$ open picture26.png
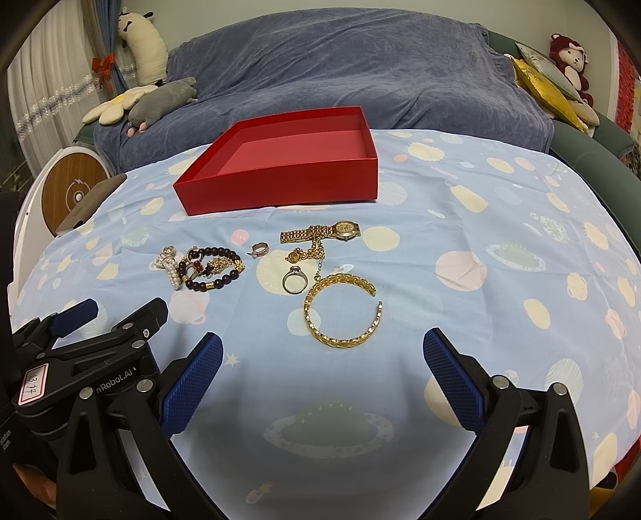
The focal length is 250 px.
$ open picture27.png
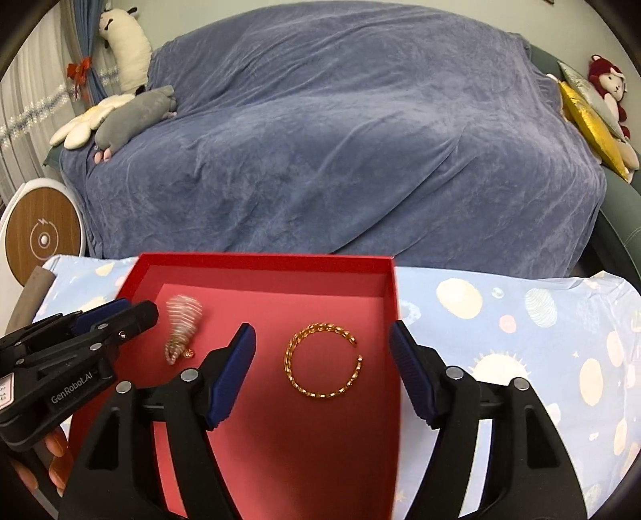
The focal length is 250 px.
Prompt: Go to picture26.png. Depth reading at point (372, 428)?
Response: 4.7 inches.

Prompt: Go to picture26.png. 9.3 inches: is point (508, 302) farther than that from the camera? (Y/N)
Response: N

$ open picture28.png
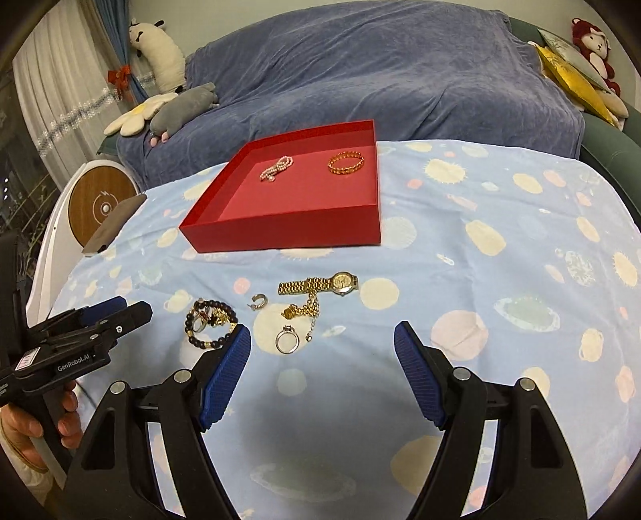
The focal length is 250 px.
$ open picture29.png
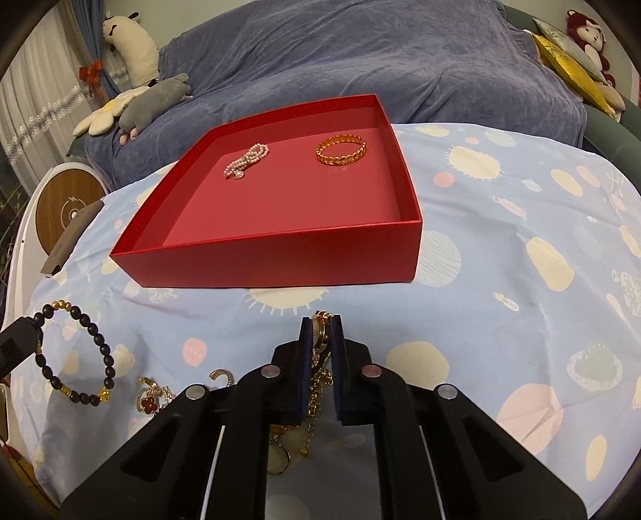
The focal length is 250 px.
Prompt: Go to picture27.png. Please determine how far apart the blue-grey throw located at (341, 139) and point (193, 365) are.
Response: About 21.2 inches apart.

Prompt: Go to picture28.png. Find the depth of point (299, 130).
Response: About 15.4 inches.

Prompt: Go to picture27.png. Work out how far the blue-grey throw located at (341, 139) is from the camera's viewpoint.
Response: Close to 21.0 inches.

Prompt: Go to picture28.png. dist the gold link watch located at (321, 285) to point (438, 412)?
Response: roughly 6.8 inches

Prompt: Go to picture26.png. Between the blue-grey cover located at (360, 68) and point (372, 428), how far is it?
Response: About 51.0 inches, straight-line.

